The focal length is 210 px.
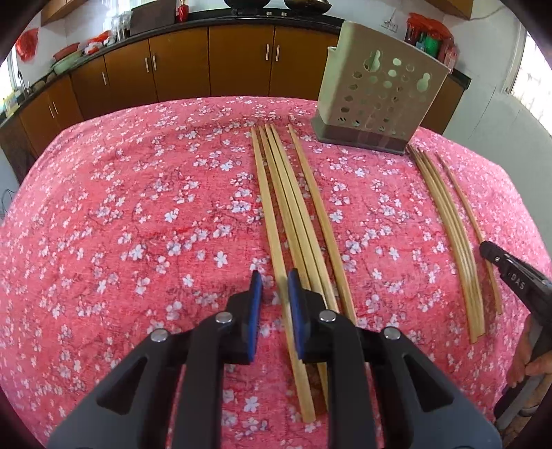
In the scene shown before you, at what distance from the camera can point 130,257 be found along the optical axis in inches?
5.01

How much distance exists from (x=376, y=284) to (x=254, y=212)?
105mm

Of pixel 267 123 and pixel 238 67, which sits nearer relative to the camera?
pixel 267 123

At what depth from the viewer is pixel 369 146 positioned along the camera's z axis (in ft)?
0.752

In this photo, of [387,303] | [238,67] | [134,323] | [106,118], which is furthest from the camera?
[238,67]

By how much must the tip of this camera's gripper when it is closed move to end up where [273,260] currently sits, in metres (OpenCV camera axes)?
(-0.001, -0.011, 0.009)

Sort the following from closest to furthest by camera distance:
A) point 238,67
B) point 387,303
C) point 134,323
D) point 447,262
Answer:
point 134,323
point 387,303
point 447,262
point 238,67

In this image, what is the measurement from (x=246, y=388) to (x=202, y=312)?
0.174 ft

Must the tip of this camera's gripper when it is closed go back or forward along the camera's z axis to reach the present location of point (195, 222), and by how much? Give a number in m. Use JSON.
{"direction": "forward", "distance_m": 0.019}

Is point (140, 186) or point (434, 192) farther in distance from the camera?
point (434, 192)

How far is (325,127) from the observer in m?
0.214

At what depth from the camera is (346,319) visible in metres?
0.074

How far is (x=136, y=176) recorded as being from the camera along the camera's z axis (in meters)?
0.171

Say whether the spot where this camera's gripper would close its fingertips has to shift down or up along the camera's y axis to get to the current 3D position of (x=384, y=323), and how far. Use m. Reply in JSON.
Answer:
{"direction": "down", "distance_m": 0.032}

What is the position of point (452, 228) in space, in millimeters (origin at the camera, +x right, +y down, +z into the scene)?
(194, 4, 172)

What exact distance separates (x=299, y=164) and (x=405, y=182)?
124 mm

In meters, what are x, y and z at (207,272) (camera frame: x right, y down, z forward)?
(-0.044, 0.031, 0.131)

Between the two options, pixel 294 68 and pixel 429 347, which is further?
pixel 294 68

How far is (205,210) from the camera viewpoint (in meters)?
0.157

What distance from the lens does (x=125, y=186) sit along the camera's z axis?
0.536ft

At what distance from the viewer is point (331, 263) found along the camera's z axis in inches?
5.61

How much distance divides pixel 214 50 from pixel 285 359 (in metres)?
1.387

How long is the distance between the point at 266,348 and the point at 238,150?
17.7cm

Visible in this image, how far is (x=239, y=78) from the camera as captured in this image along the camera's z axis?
3.499 feet

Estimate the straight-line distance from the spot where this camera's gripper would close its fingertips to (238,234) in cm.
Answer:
4.2

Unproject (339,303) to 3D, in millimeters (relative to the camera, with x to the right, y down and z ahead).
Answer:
(42, 51, 126)

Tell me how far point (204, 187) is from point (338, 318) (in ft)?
0.472
